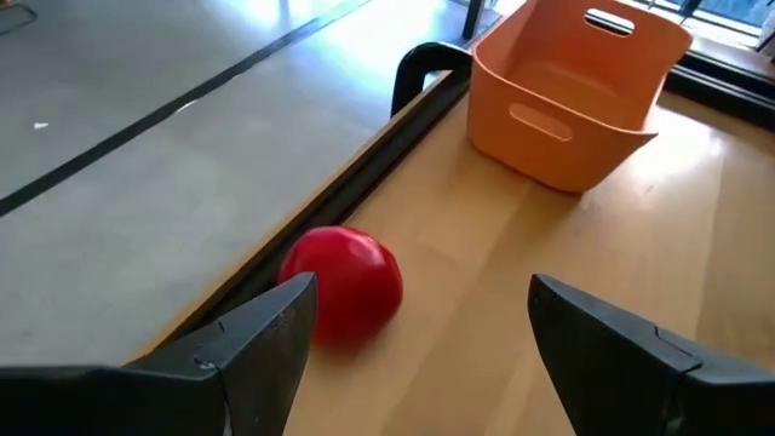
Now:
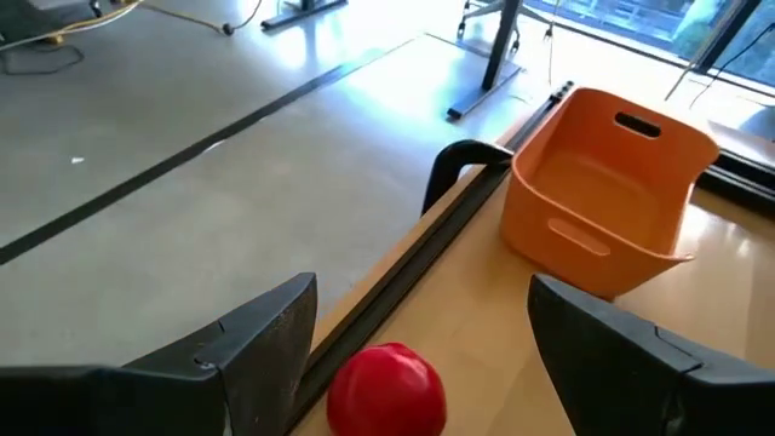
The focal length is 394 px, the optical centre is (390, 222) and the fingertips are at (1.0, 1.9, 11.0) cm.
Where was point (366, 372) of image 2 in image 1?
[315, 251]
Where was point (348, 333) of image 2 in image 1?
[303, 229]
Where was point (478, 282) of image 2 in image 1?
[443, 183]
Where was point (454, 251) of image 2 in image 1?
[419, 153]
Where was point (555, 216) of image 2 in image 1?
[516, 100]
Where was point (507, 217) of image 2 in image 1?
[471, 114]
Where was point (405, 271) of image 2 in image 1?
[366, 169]
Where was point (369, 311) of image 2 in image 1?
[329, 205]
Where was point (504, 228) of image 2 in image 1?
[469, 128]
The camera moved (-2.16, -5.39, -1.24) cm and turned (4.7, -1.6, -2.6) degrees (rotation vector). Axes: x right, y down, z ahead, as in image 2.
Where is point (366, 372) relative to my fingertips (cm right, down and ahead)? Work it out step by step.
In image 1: (315, 251)
Lens distortion: small
Without the rotation = (315, 251) rotated by (-4.7, 1.6, 2.6) degrees = (324, 280)
Shift in y = 280 - 372 = -92 px
Pixels from centre = 280 - 222 = 58 px
Depth = (focal length * move down - pixels from centre * move ahead) / shift = (394 * (-5.39) - 58 * (-1.24)) / (-92) = (-2123.66 - (-71.92)) / (-92) = -2051.74 / (-92) = 22.3 cm
Right of the camera = (x - centre x) * depth / focal length = (366 - 390) * 22.3 / 394 = -1.4 cm
Down from the camera = (y - centre y) * depth / focal length = (372 - 222) * 22.3 / 394 = 8.5 cm
From the fingertips = (right, down, depth) - fingertips = (-1.4, 8.5, 22.3) - (1.0, 1.9, 11.0) = (-2.4, 6.6, 11.3) cm
Is that point where the fingertips would close? no
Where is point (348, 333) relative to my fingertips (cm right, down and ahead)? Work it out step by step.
In image 1: (303, 229)
Lens distortion: small
Without the rotation = (303, 229) rotated by (-4.7, 1.6, 2.6) degrees = (313, 258)
Shift in y = 258 - 333 = -75 px
Pixels from centre = 258 - 222 = 36 px
Depth = (focal length * move down - pixels from centre * move ahead) / shift = (394 * (-5.39) - 36 * (-1.24)) / (-75) = (-2123.66 - (-44.64)) / (-75) = -2079.02 / (-75) = 27.7 cm
Right of the camera = (x - centre x) * depth / focal length = (348 - 390) * 27.7 / 394 = -3.0 cm
Down from the camera = (y - centre y) * depth / focal length = (333 - 222) * 27.7 / 394 = 7.8 cm
From the fingertips = (right, down, depth) - fingertips = (-3.0, 7.8, 27.7) - (1.0, 1.9, 11.0) = (-4.0, 5.9, 16.7) cm
Is that point where the fingertips would close? no
